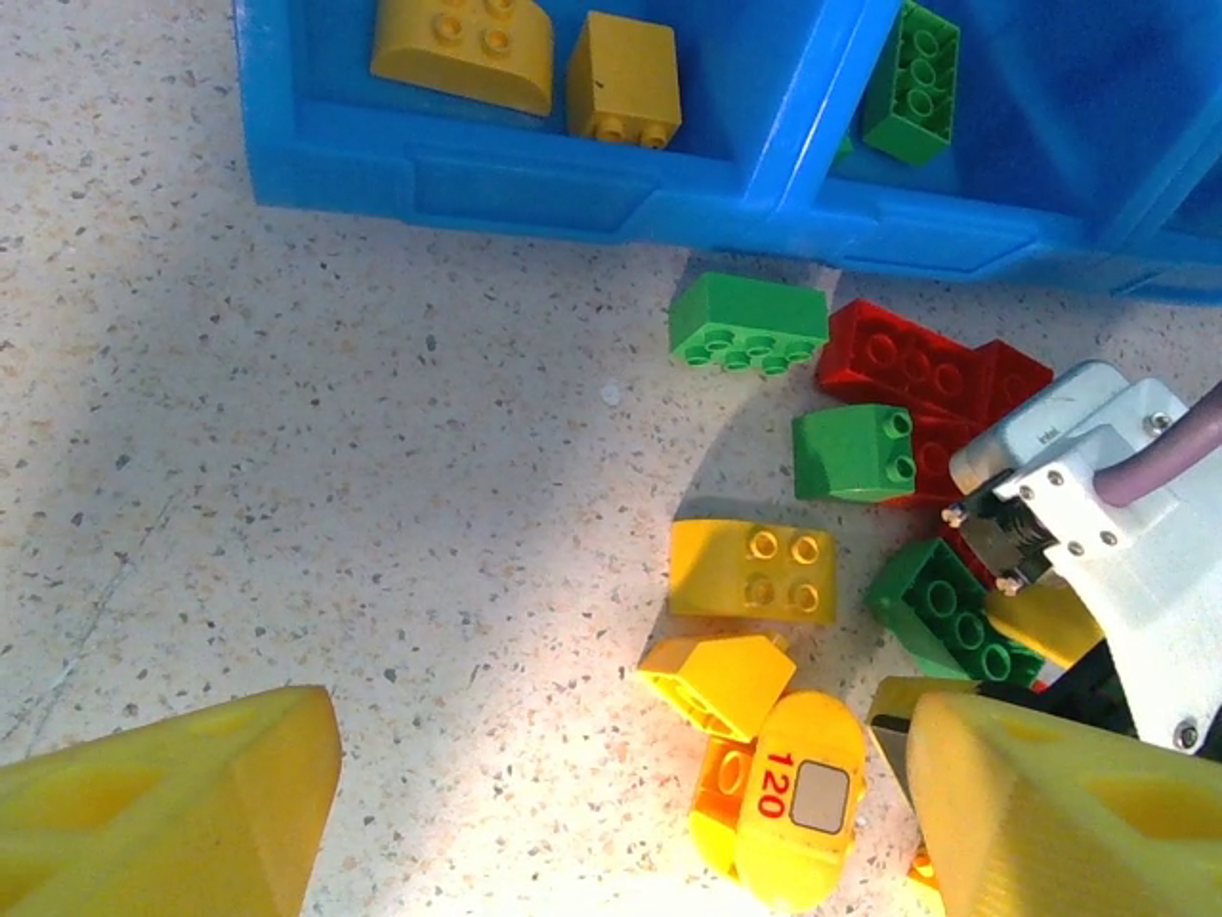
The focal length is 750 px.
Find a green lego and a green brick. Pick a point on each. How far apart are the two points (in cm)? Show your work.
Green lego: pixel (739, 323), depth ≈ 24.9 cm
Green brick: pixel (850, 449), depth ≈ 26.3 cm
Offset across the image ≈ 5.9 cm
Depth offset = 26.3 - 24.9 = 1.4 cm
Straight-line distance = √(offset across the image² + depth offset²) = √(5.9² + 1.4²) = 6.1 cm
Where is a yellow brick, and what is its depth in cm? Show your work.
Position in the image: (621, 77)
Opposite edges: (567, 71), (679, 88)
Span in pixels = √((679 - 567)² + (88 - 71)²) = 113 px
Physical span ≈ 4.0 cm
Depth = focal length × physical span / span in pixels = 750 × 4.0 / 113 = 26.5 cm
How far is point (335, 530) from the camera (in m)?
0.223
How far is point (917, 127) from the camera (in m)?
0.305
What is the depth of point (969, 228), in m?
0.265
